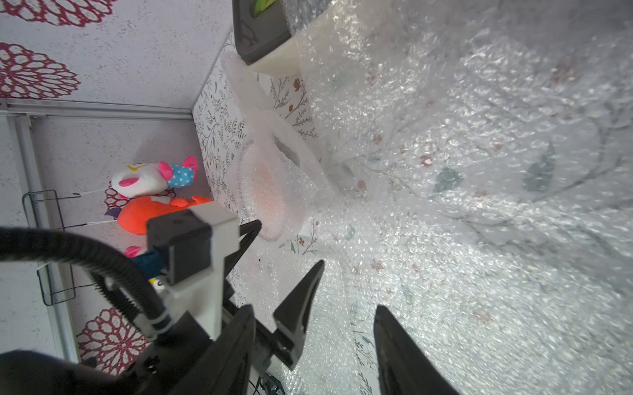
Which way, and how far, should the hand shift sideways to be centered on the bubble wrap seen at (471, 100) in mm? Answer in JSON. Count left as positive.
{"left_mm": -124}

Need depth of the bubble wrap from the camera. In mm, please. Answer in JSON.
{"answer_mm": 176}

